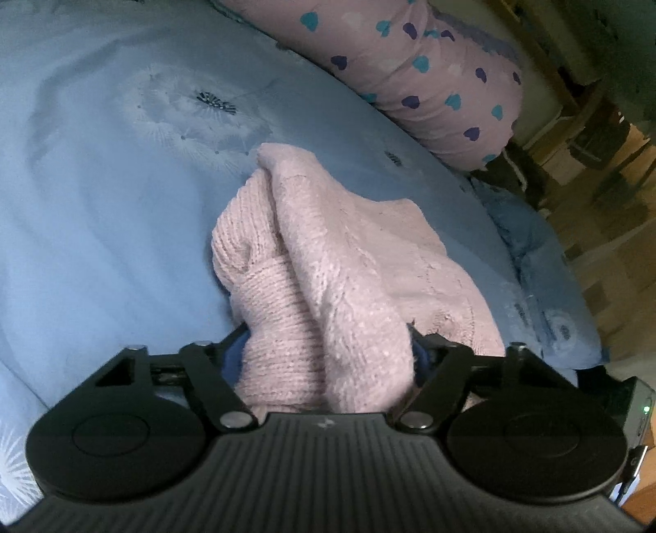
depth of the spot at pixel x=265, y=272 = 5.5in
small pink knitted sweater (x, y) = x=349, y=262
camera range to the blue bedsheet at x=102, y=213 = 5.8in
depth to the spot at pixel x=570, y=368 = 23.4in
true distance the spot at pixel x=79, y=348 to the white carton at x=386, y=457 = not visible
